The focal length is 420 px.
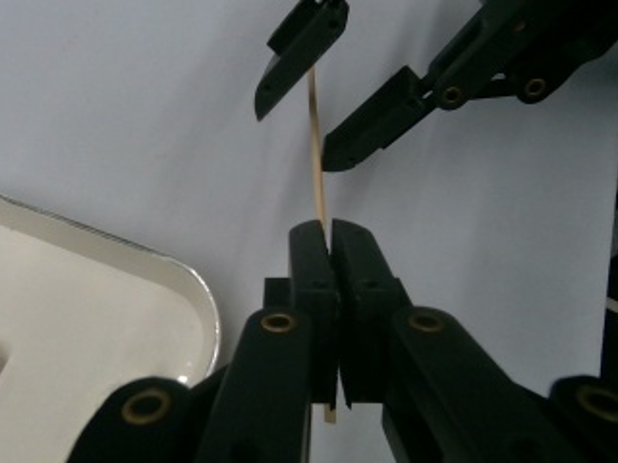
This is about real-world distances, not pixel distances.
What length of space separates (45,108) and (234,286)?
0.130m

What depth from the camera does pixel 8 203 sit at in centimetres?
15.2

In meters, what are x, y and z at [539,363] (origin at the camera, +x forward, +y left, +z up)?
(0.157, -0.084, -0.048)

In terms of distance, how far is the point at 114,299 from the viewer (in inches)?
6.19

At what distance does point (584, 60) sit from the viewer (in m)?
0.124

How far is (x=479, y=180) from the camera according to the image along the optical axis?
0.185 metres

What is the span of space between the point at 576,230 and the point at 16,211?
0.223 m

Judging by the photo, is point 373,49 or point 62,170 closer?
point 62,170

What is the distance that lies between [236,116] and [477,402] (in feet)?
0.551

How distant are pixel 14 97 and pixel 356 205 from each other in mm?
173

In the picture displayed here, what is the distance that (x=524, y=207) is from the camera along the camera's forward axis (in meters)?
0.180

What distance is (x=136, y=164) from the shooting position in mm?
183

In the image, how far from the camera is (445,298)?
165 millimetres

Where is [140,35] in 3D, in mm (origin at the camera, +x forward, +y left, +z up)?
(212, 88, 102)

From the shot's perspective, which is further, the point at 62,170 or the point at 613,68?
the point at 613,68

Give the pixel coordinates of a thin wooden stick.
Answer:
(315, 145)

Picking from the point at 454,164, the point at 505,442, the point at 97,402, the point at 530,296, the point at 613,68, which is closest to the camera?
the point at 505,442

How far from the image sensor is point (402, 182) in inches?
7.21
